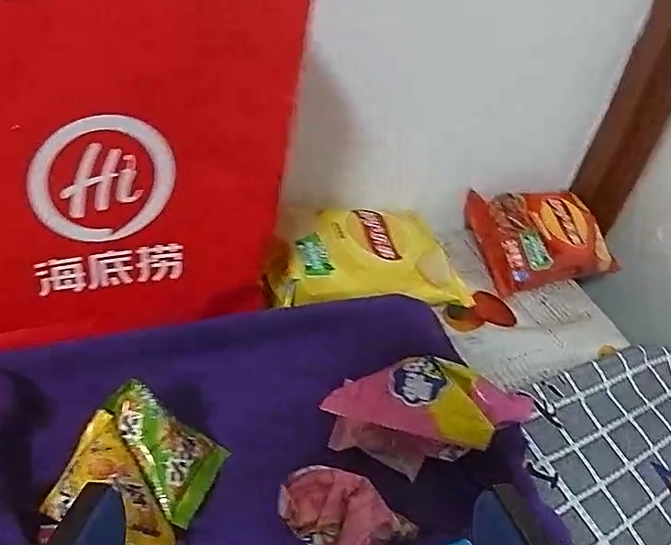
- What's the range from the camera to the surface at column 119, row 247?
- Around 13.2 in.
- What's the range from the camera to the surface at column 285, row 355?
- Around 16.6 in.
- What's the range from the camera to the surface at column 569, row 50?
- Around 21.0 in.
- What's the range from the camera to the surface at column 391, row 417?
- Around 13.0 in.
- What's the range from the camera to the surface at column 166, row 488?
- Around 11.4 in.
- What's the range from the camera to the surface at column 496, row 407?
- Around 13.2 in.
